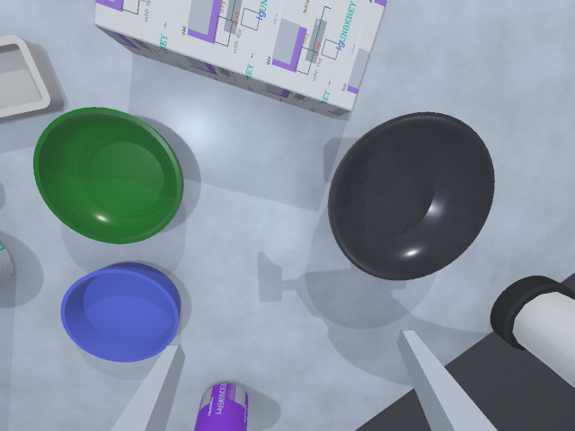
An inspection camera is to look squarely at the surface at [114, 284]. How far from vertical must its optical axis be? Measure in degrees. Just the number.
0

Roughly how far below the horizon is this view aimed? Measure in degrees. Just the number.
73

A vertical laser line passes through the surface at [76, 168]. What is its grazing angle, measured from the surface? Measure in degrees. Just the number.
53

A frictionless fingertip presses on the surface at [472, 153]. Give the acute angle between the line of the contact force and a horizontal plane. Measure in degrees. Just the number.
12

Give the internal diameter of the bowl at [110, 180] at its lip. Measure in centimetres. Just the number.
9.4

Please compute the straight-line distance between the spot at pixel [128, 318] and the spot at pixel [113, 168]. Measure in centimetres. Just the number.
14.5

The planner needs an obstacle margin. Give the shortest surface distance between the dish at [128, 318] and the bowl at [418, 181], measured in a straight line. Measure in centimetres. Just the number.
15.3

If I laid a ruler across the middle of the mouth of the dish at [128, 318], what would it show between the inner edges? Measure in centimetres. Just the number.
9.1

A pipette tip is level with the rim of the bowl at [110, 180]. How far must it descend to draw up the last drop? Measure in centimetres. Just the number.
2.7

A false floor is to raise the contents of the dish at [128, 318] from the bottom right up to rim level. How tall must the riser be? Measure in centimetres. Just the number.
1.7

